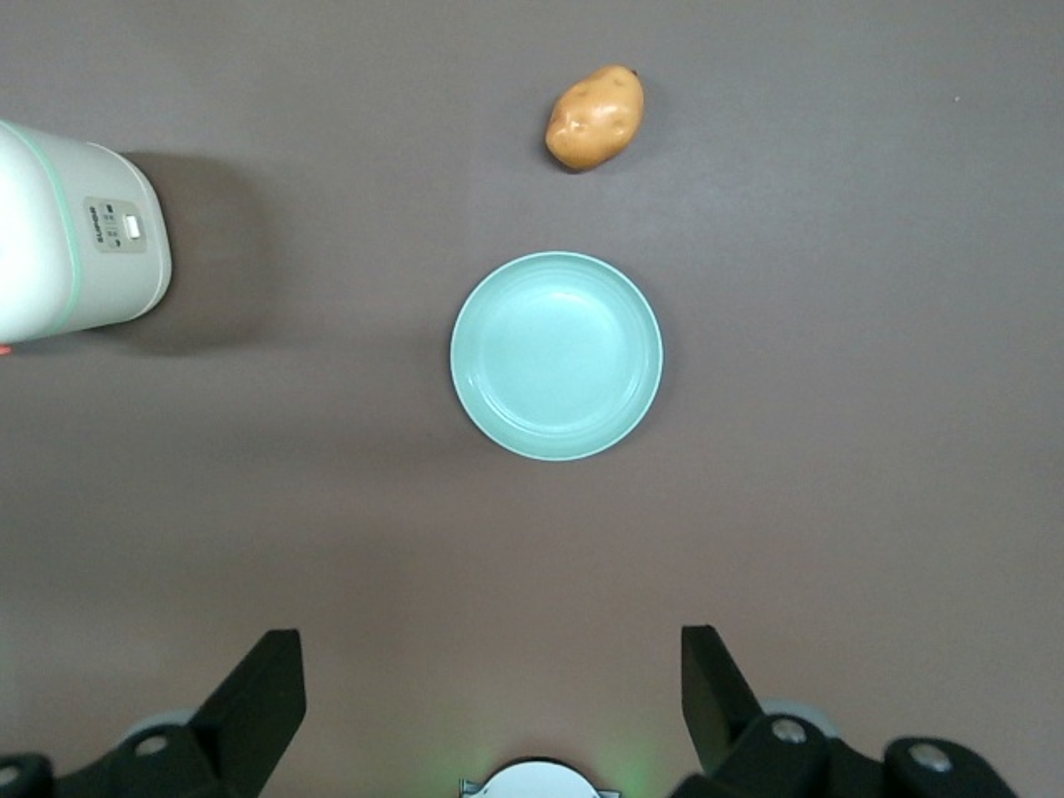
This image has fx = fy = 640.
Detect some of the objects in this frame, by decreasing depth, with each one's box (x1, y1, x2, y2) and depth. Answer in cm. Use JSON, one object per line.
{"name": "turquoise plate", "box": [451, 251, 663, 461], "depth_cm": 61.2}
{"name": "brown potato", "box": [545, 65, 643, 171], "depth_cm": 53.0}
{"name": "white round device", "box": [0, 121, 171, 344], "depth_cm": 47.9}

